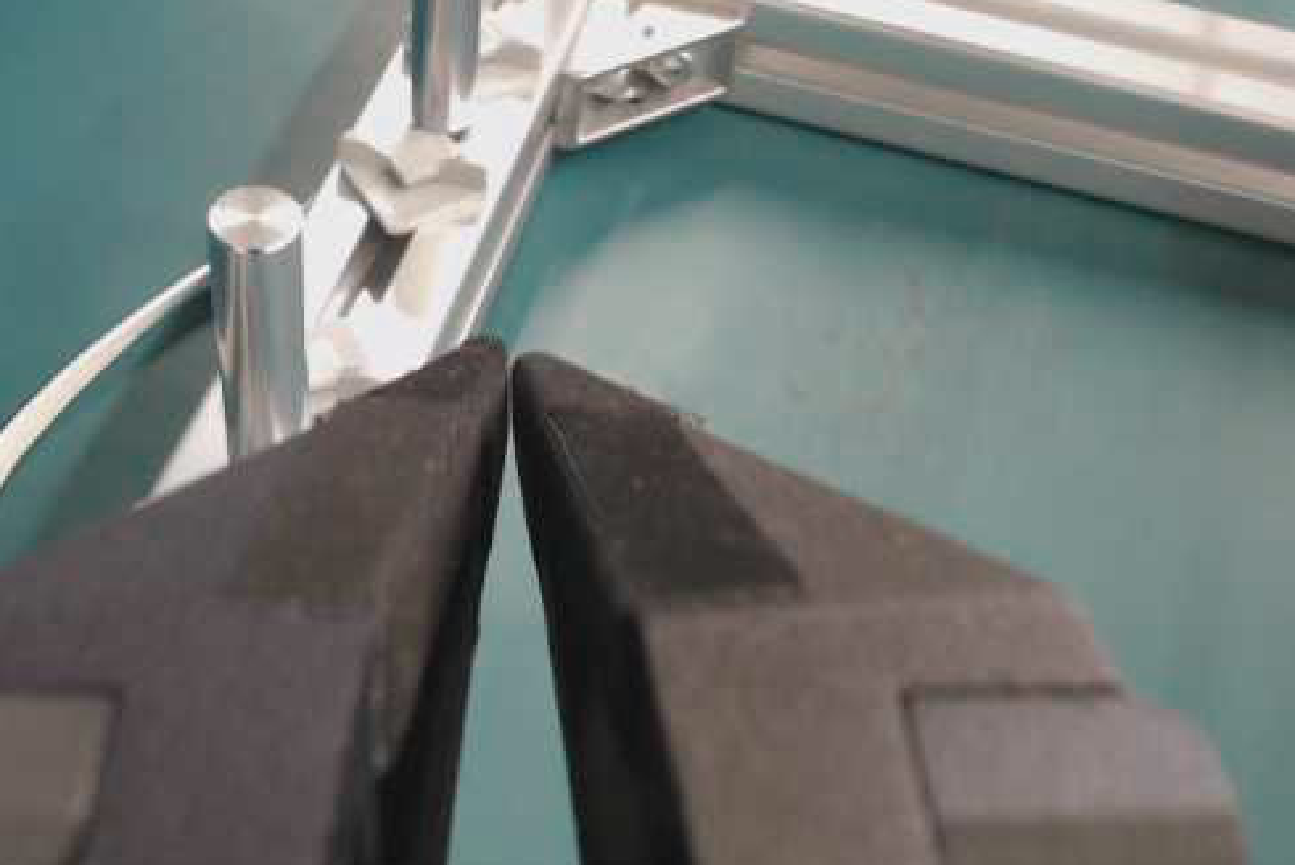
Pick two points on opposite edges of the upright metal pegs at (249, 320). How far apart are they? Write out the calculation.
Physical size ≈ 1.1 cm
Edges: (213, 321), (306, 320)
Size in the image = √((306 − 213)² + (321 − 320)²) = 93 px
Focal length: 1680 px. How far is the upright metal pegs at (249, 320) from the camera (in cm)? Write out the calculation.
Depth = focal length × physical size ÷ size in the image = 1680 × 1.1 ÷ 93 = 19.9 cm
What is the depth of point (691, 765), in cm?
8.8
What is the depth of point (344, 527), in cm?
11.3
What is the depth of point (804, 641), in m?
0.091
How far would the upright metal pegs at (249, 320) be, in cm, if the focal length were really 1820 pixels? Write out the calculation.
Depth = focal length × physical size ÷ size in the image = 1820 × 1.1 ÷ 93 = 21.5 cm
